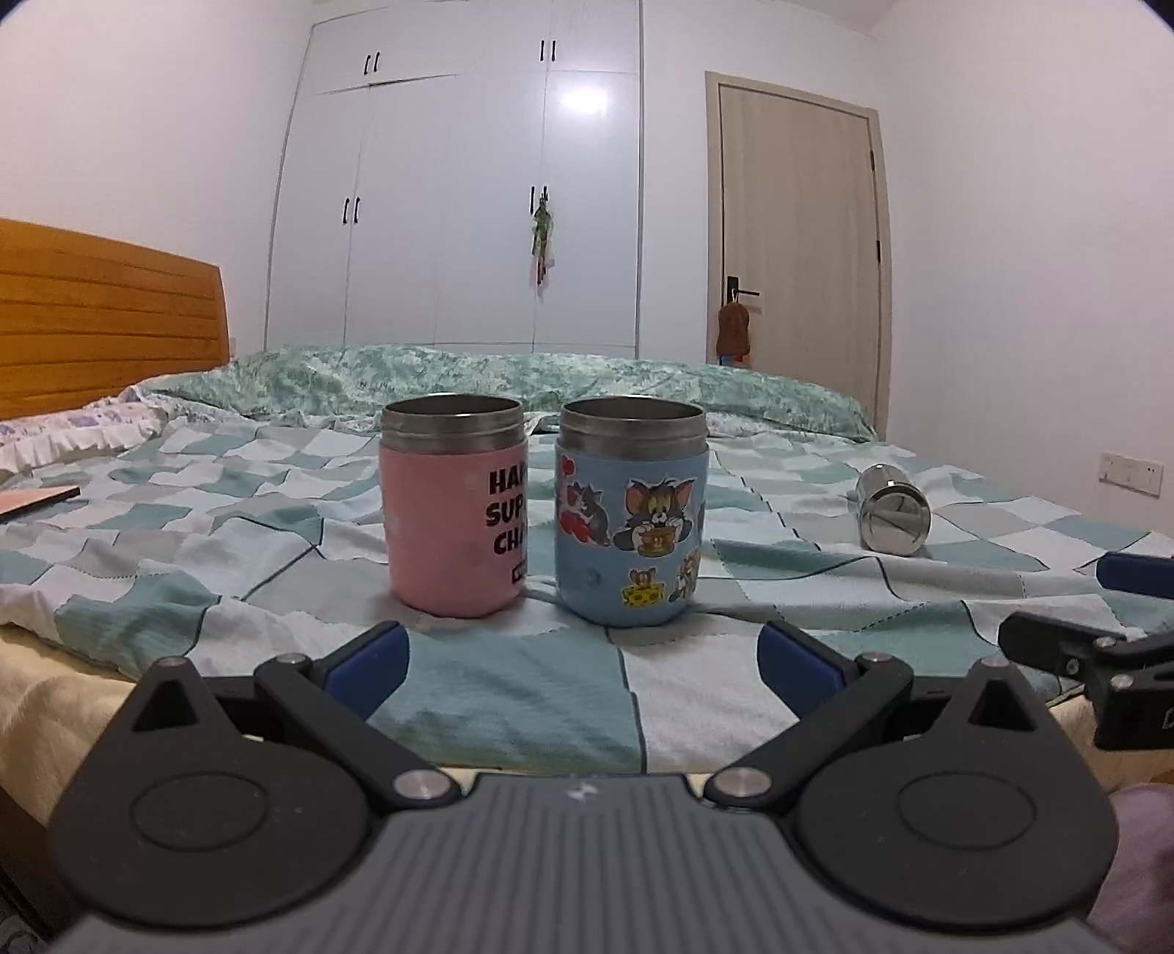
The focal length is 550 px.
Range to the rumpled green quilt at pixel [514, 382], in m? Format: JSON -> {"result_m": 1.159}
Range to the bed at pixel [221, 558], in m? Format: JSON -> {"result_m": 0.294}
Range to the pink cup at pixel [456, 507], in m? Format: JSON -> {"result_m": 0.264}
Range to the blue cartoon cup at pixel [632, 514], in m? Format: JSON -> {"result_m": 0.261}
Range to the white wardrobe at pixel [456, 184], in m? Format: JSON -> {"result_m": 2.095}
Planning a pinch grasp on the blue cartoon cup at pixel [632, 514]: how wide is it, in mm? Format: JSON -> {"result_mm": 77}
